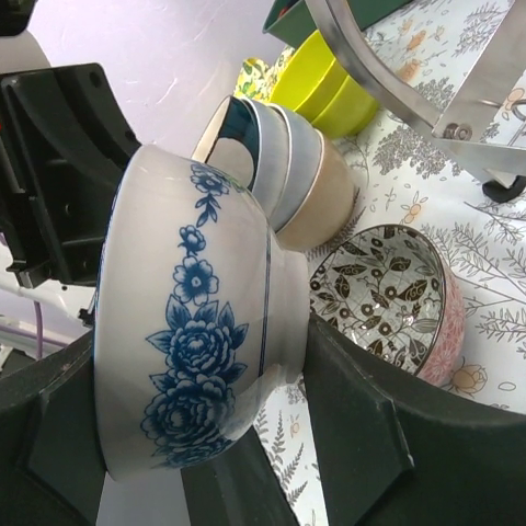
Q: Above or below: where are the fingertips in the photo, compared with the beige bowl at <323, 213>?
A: The fingertips appear below the beige bowl at <323, 213> in the photo.
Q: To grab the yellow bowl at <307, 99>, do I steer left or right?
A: I'm going with right.
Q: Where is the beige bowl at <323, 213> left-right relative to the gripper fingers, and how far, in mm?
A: Looks like 88 mm to the right.
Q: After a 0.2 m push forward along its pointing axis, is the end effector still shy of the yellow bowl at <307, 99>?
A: Yes
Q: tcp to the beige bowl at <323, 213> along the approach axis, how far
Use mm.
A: Close to 185 mm.
